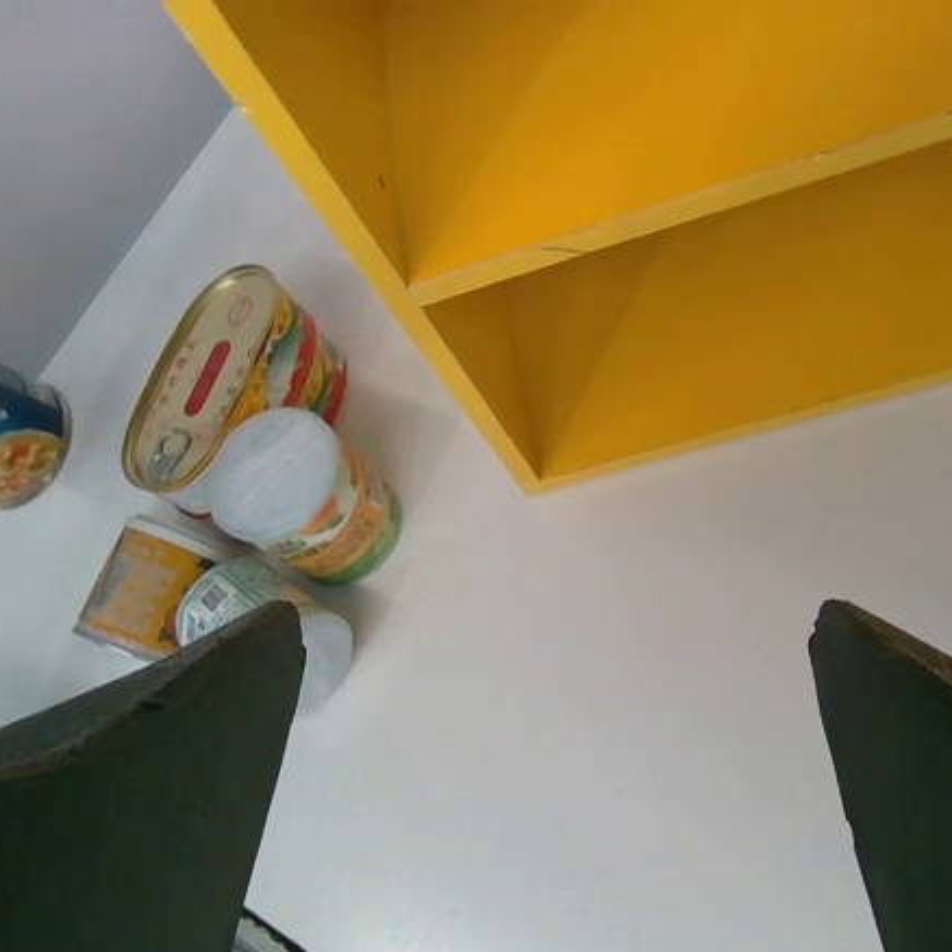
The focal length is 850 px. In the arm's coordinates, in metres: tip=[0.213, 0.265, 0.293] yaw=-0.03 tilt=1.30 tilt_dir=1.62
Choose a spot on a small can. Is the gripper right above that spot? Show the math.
Small can: at (155, 564)
Spot straight below the gripper: (715, 780)
Error right in the image ≈ -0.295 m
Error up in the image ≈ 0.117 m
Image right, in the arm's axes = (cos(yaw), sin(yaw)) = (cos(-0.03), sin(-0.03)) = (1.000, -0.030)
Image up, in the arm's axes = (-sin(yaw), cos(yaw)) = (0.030, 1.000)
Move = error right · image right + error up · image up = -0.295 · (1.000, -0.030) + 0.117 · (0.030, 1.000) = (-0.291, 0.126) m
Target = tip + move = (0.213, 0.265) + (-0.291, 0.126) = (-0.078, 0.391) m
Distance to move = √((-0.291)² + 0.126²) = 0.317 m
Lined up (within 0.02 m)? 0.317 ≥ 0.02, so no
